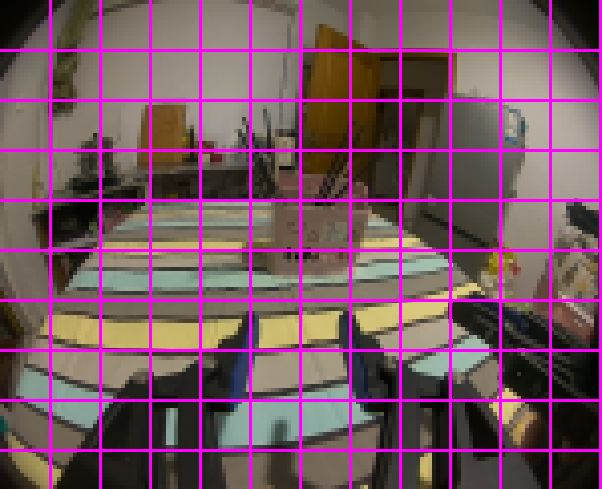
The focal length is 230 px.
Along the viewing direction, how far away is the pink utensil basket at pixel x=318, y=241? 332 mm
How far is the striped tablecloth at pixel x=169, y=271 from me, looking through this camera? 312 mm
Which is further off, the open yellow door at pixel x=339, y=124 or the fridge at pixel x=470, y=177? the open yellow door
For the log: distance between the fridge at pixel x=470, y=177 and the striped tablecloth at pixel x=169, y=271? 1334 mm
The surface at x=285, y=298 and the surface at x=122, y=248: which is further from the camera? the surface at x=122, y=248
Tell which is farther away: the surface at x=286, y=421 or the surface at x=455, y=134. the surface at x=455, y=134
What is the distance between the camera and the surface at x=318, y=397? 181 mm
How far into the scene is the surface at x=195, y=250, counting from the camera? 374 mm
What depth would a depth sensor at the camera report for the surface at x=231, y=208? 614 mm
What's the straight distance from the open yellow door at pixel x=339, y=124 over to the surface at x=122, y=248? 1842 mm
